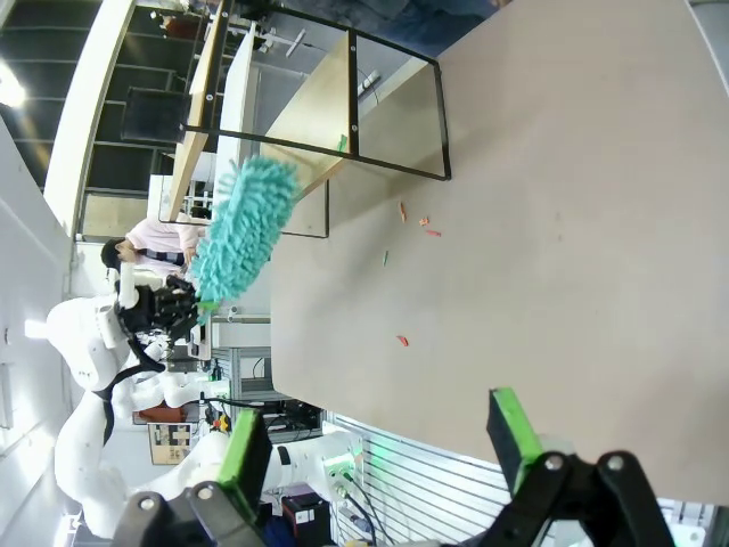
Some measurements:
### Report the depth value at the teal fluffy duster. Roughly is fine. Tell me briefly.
Depth: 0.53 meters.

### Can the hand, opened 0.2 meters, get around the teal fluffy duster? (Y/N)
Y.

